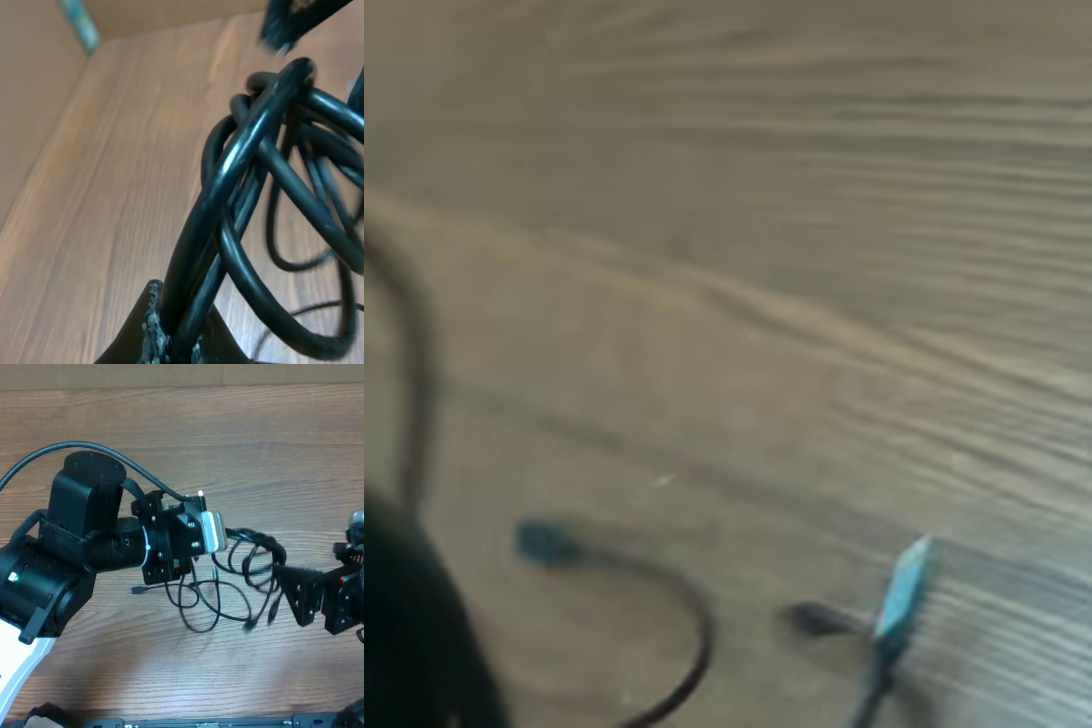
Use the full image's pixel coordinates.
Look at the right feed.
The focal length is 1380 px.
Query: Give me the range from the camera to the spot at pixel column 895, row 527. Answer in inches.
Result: 18.8 inches
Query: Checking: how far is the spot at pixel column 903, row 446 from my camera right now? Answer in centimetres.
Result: 49.0 centimetres
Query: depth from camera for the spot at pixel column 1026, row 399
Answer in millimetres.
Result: 482 millimetres
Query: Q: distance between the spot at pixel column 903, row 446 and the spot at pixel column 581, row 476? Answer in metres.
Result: 0.126 metres
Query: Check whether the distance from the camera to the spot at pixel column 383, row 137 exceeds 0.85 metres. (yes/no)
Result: no
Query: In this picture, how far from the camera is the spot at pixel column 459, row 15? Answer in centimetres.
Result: 67.7 centimetres
